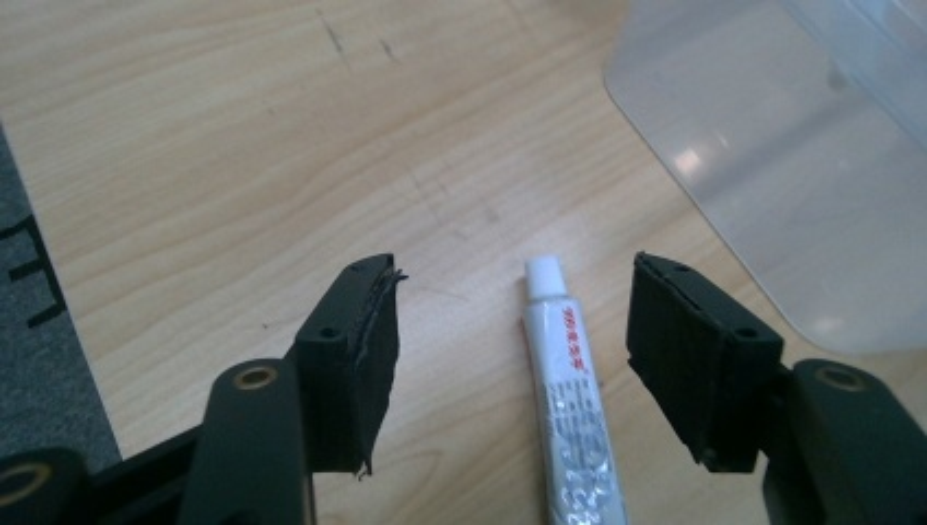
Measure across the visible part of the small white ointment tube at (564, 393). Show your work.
Physical size: about 2.1 cm
Edge pixels: (537, 398), (598, 387)
Size in pixels = sqrt((598 - 537)^2 + (398 - 387)^2) = 62 px
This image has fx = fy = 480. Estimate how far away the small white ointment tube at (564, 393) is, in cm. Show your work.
Distance from the camera = focal length * physical size / size in pixels = 480 * 2.1 / 62 = 16.3 cm
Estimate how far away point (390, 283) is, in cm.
9.2
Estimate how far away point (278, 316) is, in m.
0.185
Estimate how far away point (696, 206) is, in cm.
20.6
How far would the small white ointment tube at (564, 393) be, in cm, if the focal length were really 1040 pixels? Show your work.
Distance from the camera = focal length * physical size / size in pixels = 1040 * 2.1 / 62 = 35.2 cm
